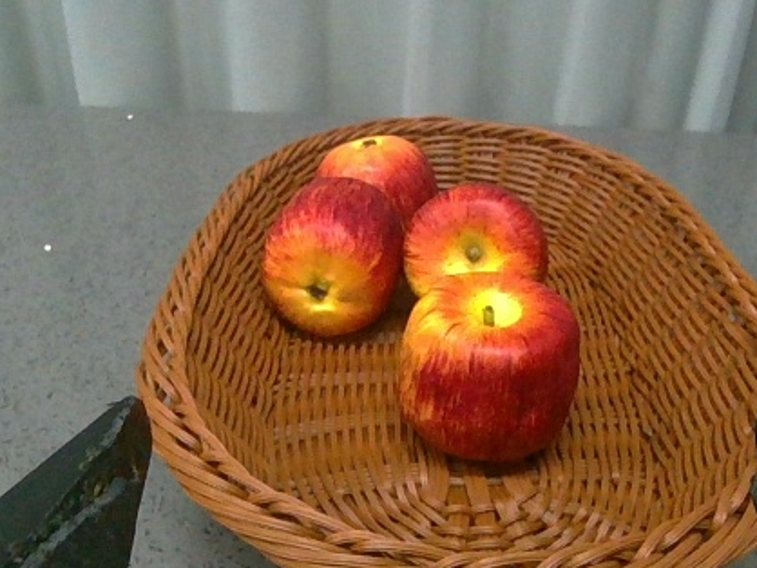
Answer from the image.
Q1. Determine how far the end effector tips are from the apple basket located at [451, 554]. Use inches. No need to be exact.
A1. approximately 4in

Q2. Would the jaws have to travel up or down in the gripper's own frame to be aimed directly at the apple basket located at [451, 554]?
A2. down

